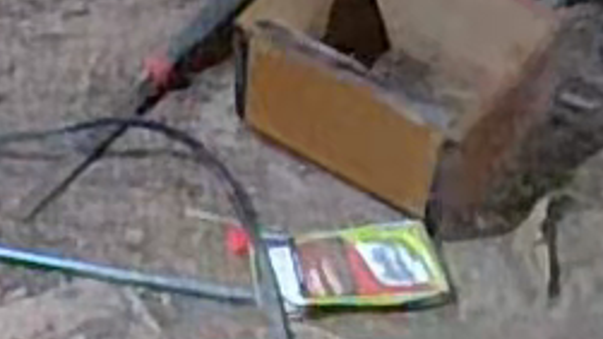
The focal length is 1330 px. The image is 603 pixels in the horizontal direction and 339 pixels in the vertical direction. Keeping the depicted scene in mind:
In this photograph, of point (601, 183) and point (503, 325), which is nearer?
point (503, 325)

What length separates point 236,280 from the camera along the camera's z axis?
2.732 ft

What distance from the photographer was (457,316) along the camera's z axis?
2.718ft

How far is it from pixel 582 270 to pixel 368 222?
0.454 feet

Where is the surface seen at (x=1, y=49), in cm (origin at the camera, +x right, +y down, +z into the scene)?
(-22.6, -9.1, 99.2)

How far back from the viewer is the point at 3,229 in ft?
2.815

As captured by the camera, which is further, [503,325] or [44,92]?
[44,92]

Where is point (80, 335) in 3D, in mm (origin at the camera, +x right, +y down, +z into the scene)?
(-133, 100, 796)

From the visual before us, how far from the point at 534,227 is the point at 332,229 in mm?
130

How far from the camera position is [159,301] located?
2.709ft

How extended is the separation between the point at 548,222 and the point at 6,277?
1.143 ft

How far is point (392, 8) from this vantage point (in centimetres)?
98.6

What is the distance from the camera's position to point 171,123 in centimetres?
93.5

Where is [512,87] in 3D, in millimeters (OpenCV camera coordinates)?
(135, -52, 876)

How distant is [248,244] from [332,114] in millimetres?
99

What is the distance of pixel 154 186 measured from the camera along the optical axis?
89.1cm

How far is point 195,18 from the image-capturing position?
0.989m

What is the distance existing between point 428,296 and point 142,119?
0.249 m

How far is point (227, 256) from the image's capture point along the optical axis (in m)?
0.846

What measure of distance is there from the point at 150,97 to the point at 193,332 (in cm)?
22.0
